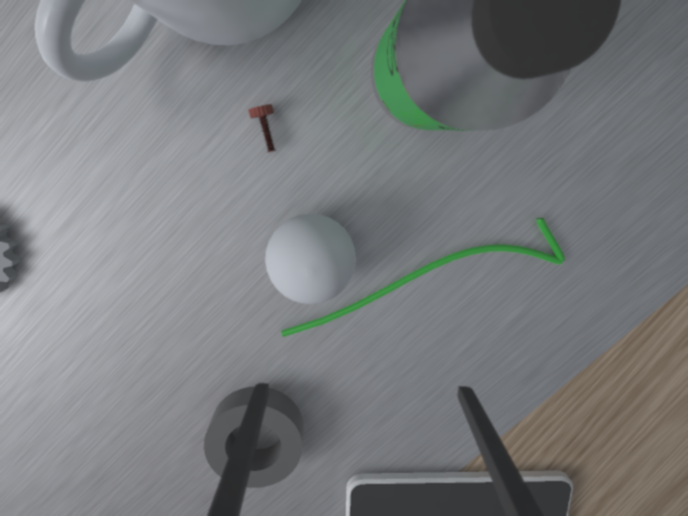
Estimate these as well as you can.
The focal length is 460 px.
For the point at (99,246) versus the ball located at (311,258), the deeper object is the point at (99,246).
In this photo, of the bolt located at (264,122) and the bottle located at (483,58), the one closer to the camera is the bottle.
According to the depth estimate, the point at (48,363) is 261mm from the camera.
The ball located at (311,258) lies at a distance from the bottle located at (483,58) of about 113mm.
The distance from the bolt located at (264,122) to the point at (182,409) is 174mm.
